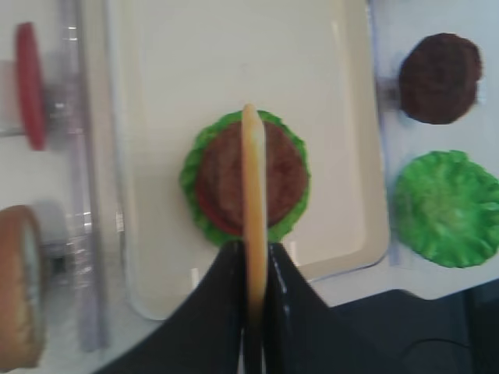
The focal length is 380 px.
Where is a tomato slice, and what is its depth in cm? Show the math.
Position in the image: (30, 91)
Edge pixels: (24, 23), (35, 149)
Apparent size = √((35 - 24)² + (149 - 23)²) = 126 px
Physical size ≈ 7.7 cm
Distance from the camera = focal length · physical size / apparent size = 380 · 7.7 / 126 = 23.2 cm
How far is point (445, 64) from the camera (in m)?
0.36
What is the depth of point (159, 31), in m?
0.33
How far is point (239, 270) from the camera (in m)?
0.10
